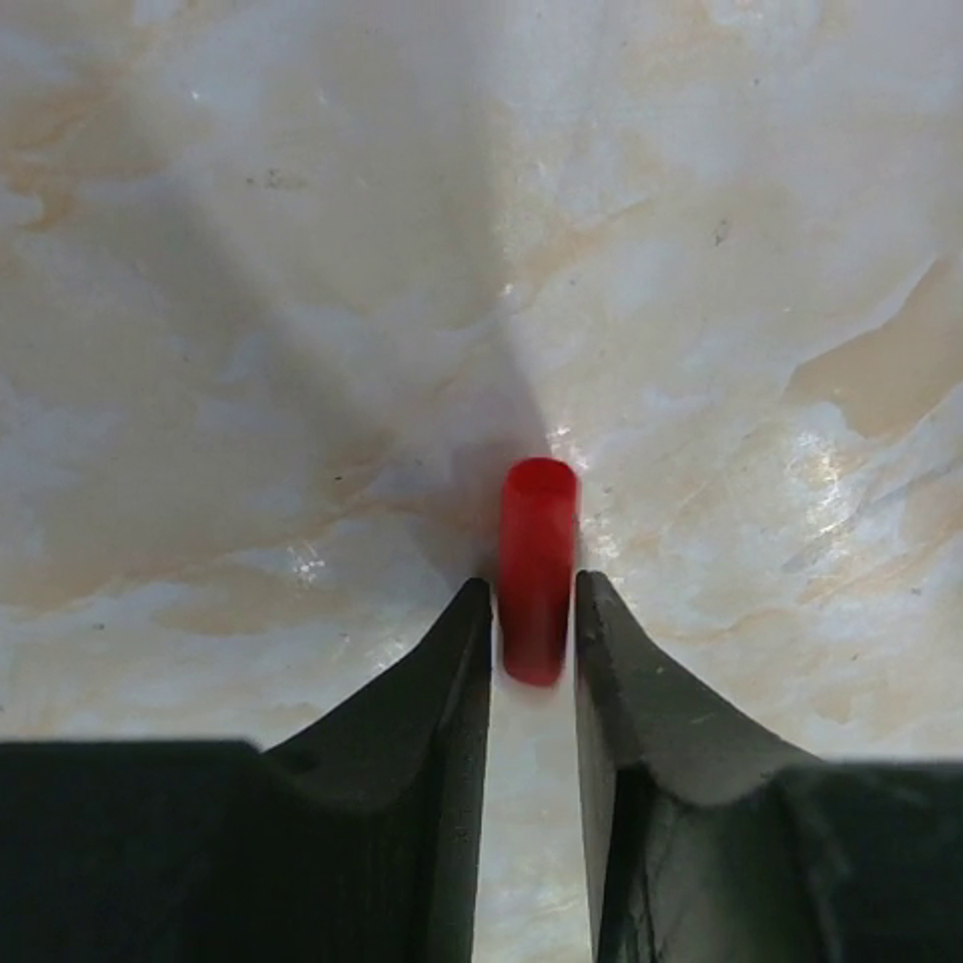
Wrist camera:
Width across the red-capped marker pen at [540, 490], please. Use a full sentence. The width across the red-capped marker pen at [540, 490] works out to 12 mm.
